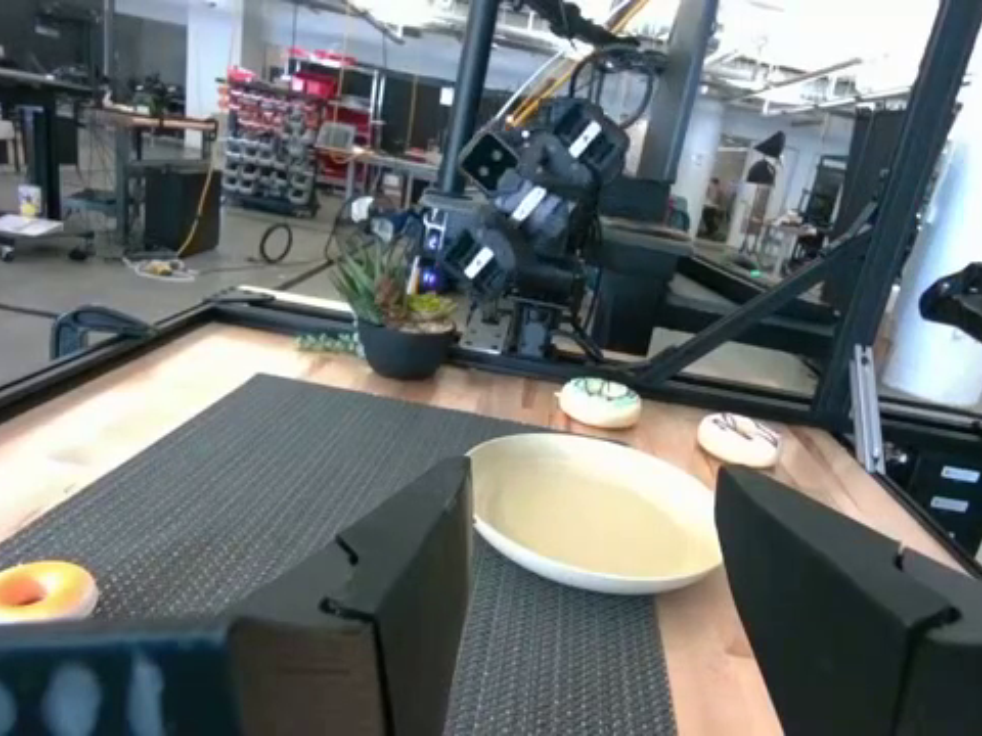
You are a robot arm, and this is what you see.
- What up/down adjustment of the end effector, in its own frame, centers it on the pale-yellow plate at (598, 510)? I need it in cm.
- 17.9 cm down
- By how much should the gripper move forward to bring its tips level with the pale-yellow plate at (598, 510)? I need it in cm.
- Approx. 28.7 cm
